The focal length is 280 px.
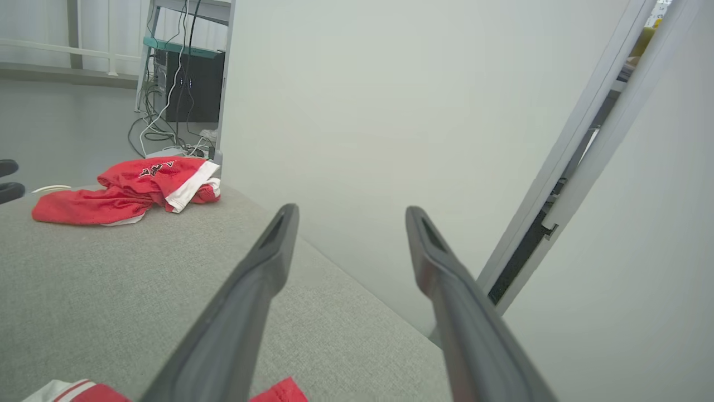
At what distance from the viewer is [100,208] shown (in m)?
0.360

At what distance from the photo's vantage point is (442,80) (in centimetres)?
55.8

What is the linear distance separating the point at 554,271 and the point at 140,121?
2.357 metres

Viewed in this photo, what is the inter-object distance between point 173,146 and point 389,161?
4.770 ft

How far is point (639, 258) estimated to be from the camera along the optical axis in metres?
0.427

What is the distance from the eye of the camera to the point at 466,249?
1.922 ft

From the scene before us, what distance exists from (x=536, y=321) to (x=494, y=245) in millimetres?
171

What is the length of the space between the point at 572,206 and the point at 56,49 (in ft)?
11.628

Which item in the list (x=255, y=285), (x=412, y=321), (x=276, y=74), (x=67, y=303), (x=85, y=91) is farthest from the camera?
(x=85, y=91)

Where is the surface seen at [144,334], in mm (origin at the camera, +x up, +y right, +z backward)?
(-127, -198, -247)

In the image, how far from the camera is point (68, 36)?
2067 millimetres

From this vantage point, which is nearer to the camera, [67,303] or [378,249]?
[67,303]

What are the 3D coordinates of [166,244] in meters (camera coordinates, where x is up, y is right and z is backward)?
(-0.063, -0.253, -0.360)

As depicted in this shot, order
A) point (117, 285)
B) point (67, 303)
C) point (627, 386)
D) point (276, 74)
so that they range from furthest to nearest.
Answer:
1. point (276, 74)
2. point (627, 386)
3. point (117, 285)
4. point (67, 303)

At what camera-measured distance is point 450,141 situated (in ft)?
1.865

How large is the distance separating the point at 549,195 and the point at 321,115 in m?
0.563

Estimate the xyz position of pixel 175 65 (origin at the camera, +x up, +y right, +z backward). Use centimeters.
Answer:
(85.9, -116.9, -173.8)

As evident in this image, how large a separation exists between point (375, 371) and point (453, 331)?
0.268 m

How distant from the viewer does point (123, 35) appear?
243.3 cm

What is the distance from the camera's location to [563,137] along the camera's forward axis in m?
0.459

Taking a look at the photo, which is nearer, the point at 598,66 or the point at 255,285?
the point at 255,285

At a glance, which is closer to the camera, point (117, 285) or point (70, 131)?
point (117, 285)

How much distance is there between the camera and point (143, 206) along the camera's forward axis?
1.316 ft
